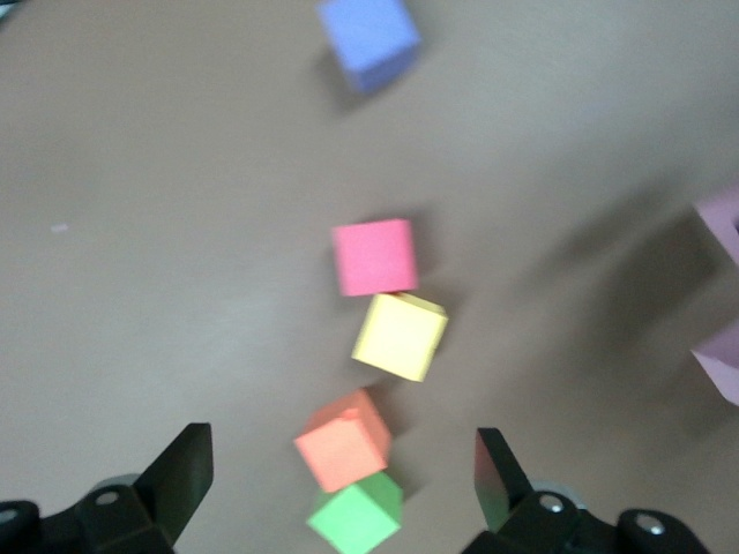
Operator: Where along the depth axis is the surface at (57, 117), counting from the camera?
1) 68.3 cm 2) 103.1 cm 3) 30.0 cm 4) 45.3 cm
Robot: 4) 45.3 cm
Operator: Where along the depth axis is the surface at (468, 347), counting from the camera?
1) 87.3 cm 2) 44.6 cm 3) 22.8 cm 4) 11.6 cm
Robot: 2) 44.6 cm
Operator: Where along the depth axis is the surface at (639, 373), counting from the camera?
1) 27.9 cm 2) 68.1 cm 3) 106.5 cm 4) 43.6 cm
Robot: 4) 43.6 cm
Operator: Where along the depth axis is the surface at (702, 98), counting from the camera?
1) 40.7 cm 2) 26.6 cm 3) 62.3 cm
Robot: 1) 40.7 cm
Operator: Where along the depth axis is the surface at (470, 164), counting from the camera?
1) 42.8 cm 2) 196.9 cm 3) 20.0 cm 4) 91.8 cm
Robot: 1) 42.8 cm
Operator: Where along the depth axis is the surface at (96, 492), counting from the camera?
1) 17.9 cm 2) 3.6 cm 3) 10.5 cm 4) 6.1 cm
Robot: 3) 10.5 cm
